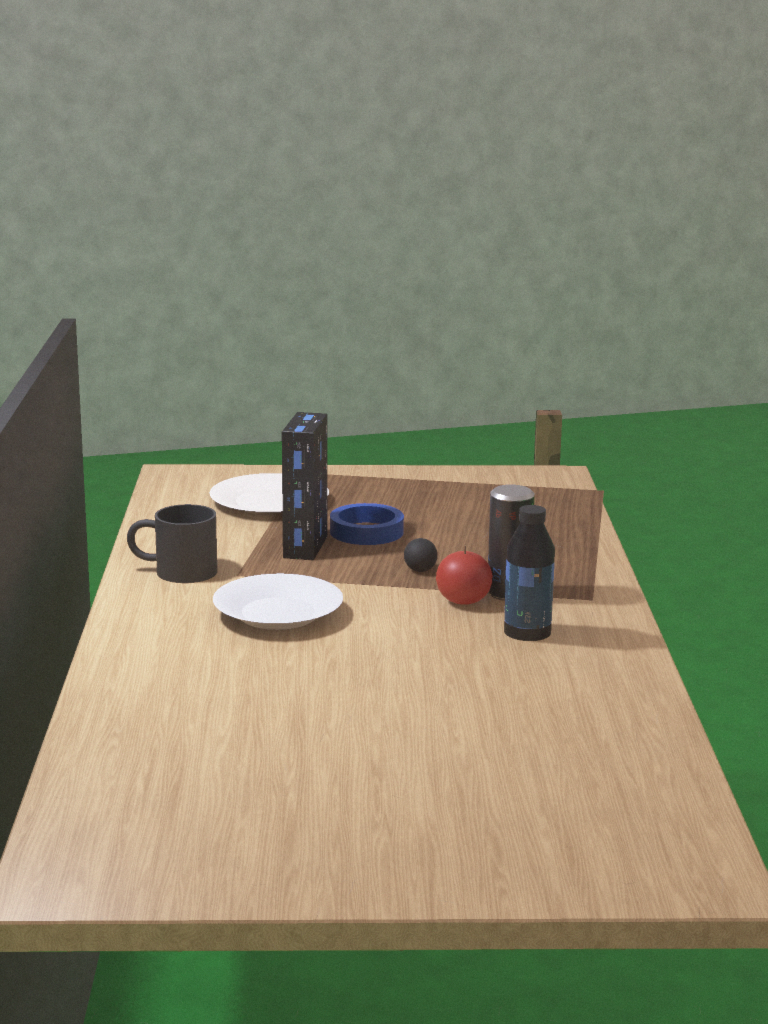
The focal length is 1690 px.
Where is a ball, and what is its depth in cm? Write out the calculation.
Pixel: (420, 555)
Opposite edges: (404, 555), (437, 555)
Apparent span = 437 - 404 = 33 px
Real span ~ 4.1 cm
Distance from the camera = focal length * real span / apparent span = 1690 * 4.1 / 33 = 210.0 cm
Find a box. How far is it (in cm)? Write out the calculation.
Pixel: (305, 485)
Opposite edges: (304, 412), (304, 559)
Apparent span = 559 - 412 = 147 px
Real span ~ 18.9 cm
Distance from the camera = focal length * real span / apparent span = 1690 * 18.9 / 147 = 217.3 cm
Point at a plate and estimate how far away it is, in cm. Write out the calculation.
Pixel: (277, 600)
Opposite edges: (213, 602), (341, 602)
Apparent span = 341 - 213 = 128 px
Real span ~ 15.0 cm
Distance from the camera = focal length * real span / apparent span = 1690 * 15.0 / 128 = 198.0 cm
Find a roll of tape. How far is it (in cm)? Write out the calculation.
Pixel: (366, 533)
Opposite edges: (330, 524), (403, 524)
Apparent span = 403 - 330 = 73 px
Real span ~ 9.7 cm
Distance from the camera = focal length * real span / apparent span = 1690 * 9.7 / 73 = 224.6 cm
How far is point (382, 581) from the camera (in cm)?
210.0
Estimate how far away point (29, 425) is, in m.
2.10
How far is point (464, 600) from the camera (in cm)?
201.1
